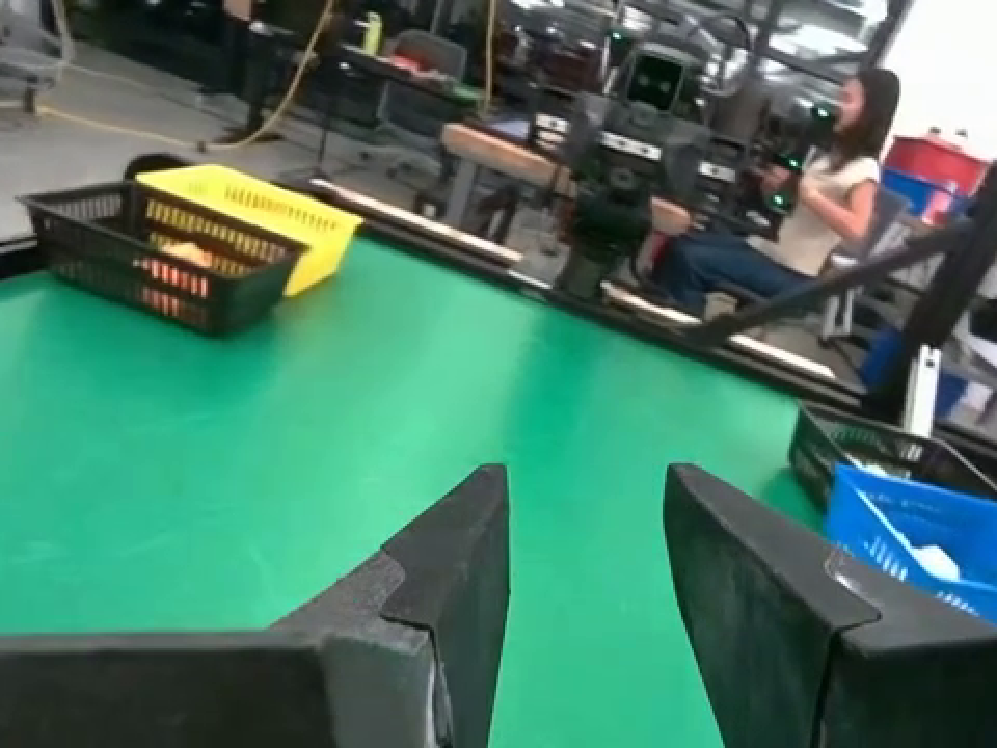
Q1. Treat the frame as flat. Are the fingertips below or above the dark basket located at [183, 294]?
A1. Below

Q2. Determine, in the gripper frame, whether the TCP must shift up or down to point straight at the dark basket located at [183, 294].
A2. Down

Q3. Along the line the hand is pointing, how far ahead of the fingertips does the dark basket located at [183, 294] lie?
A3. 33.2cm

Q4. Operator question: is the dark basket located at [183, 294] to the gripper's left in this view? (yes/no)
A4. Yes

